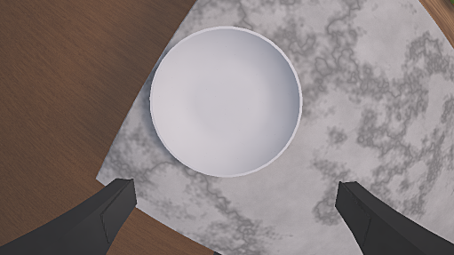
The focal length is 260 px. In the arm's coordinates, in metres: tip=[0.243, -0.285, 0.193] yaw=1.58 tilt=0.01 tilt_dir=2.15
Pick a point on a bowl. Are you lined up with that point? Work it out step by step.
Bowl: pixel (226, 101)
Spot straight below the gripper: (235, 102)
Gap right in the image ≈ -0.012 m
Gap up in the image ≈ 0.000 m
Image right, in the arm's axes = (cos(yaw), sin(yaw)) = (cos(1.58), sin(1.58)) = (-0.009, 1.000)
Image up, in the arm's axes = (-sin(yaw), cos(yaw)) = (-1.000, -0.009)
Move = gap right × image right + gap up × image up = -0.012 × (-0.009, 1.000) + 0.000 × (-1.000, -0.009) = (0.000, -0.012) m
Goal = tip + move = (0.243, -0.285) + (0.000, -0.012) = (0.243, -0.297) m
Length of the move = √(0.000² + (-0.012)²) = 0.012 m
Lined up (within 0.02 m)? 0.012 < 0.02, so yes
